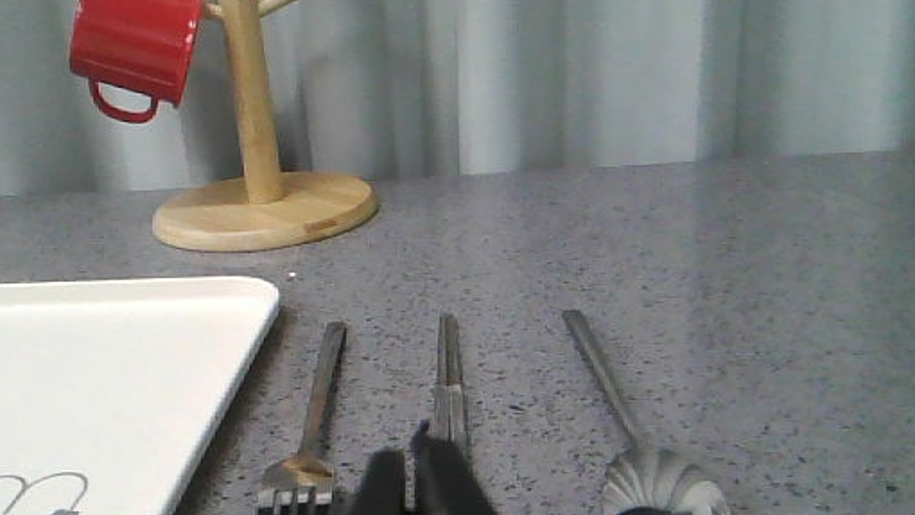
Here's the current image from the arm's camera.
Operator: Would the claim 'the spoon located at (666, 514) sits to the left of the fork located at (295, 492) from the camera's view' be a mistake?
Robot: yes
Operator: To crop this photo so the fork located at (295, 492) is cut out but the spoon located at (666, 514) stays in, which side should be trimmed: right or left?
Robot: left
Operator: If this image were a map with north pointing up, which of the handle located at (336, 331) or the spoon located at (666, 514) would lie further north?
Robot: the handle
